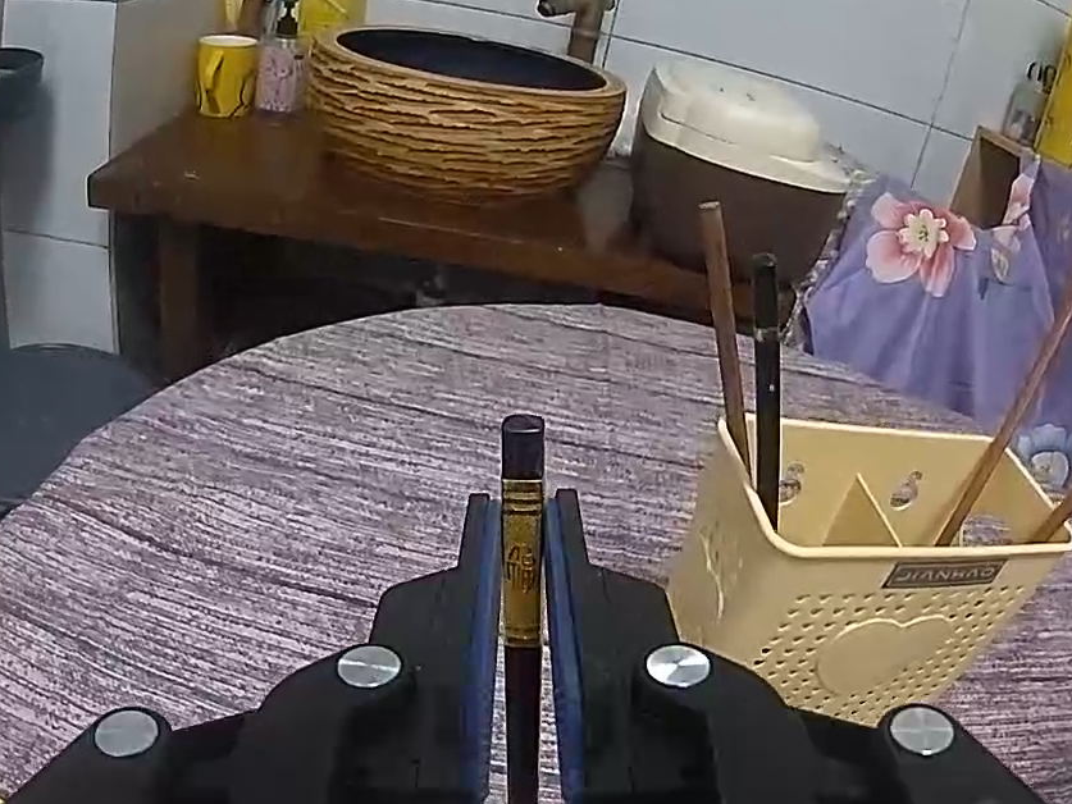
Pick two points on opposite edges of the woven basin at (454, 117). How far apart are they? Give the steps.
Physical size ~ 34.6 cm
Edges: (309, 93), (610, 142)
Size in pixels = sqrt((610 - 309)**2 + (142 - 93)**2) = 305 px
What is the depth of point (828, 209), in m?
0.79
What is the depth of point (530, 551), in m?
0.11
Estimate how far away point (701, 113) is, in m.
0.75
